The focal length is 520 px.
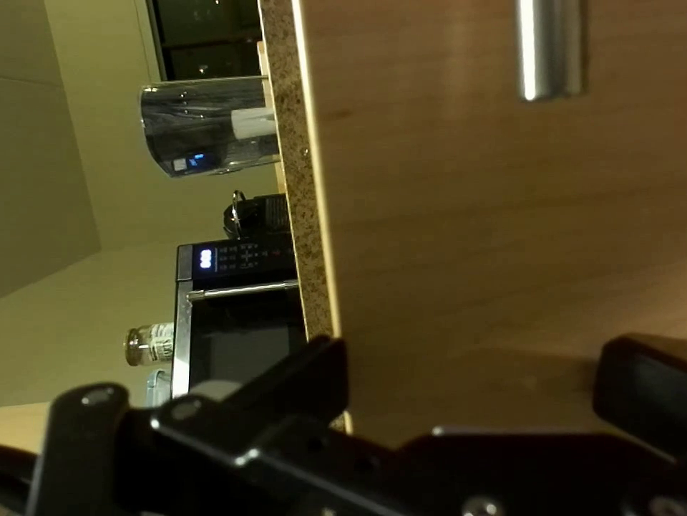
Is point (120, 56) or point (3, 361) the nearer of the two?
point (3, 361)

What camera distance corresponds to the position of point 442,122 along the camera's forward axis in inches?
4.49

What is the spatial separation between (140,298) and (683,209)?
4127 mm

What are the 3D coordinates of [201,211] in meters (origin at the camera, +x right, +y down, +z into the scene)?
(-1.348, -0.446, 5.028)

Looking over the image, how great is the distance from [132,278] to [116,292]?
316 millimetres

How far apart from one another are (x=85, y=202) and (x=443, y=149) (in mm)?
5427

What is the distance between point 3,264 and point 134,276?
908mm

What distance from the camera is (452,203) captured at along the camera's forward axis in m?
0.118

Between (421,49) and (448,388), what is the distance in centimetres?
8.0

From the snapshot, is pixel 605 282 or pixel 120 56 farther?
pixel 120 56

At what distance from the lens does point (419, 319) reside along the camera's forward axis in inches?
4.94

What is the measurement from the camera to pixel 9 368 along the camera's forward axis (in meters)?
2.959

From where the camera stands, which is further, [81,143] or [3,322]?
[81,143]

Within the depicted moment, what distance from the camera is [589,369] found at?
12.9cm

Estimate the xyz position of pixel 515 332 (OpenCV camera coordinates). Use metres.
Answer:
(0.042, 0.018, 0.127)

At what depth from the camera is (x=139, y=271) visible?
4474mm

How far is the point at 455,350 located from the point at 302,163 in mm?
365

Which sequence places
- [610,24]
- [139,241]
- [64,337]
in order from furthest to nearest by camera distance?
[139,241]
[64,337]
[610,24]

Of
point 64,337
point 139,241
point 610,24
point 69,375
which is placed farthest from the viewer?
point 139,241

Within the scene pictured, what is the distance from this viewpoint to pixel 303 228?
48.3cm

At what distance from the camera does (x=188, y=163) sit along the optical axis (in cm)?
91.9

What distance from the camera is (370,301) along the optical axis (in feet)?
0.407

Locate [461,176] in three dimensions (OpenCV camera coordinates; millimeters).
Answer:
(27, -18, 117)
